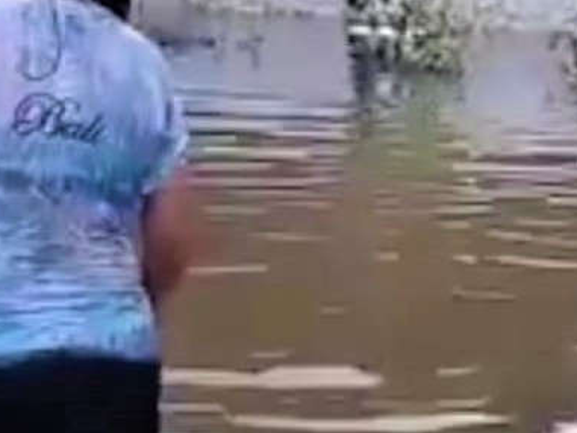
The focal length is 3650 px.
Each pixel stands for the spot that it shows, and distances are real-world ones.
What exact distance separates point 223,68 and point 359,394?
27.7 feet

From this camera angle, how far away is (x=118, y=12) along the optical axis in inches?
236

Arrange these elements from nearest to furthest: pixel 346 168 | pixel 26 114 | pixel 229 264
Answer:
1. pixel 26 114
2. pixel 229 264
3. pixel 346 168

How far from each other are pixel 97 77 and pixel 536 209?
5937 mm

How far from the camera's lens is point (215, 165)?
12.6 m

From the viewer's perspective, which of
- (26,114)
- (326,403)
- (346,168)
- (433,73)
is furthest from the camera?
(433,73)

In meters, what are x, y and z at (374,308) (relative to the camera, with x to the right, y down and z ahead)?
(0.23, 0.24, 9.57)

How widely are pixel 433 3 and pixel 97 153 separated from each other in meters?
11.9

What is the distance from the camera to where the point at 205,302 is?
377 inches

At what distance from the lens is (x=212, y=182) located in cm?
1209

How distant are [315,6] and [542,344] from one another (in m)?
11.4

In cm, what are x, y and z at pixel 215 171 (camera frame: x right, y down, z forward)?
(-25, -15, 1240)

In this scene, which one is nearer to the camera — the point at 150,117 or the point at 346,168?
the point at 150,117

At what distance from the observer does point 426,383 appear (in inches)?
338

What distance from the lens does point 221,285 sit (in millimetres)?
9897

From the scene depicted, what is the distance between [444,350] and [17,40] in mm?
3332

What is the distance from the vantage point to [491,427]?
8.09 metres

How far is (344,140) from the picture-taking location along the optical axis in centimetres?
1353

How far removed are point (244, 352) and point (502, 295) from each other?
3.91ft

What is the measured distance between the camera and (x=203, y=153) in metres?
13.0

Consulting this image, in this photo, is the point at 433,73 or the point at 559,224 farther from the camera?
the point at 433,73

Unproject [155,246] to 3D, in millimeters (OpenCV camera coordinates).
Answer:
(-219, 49, 6016)
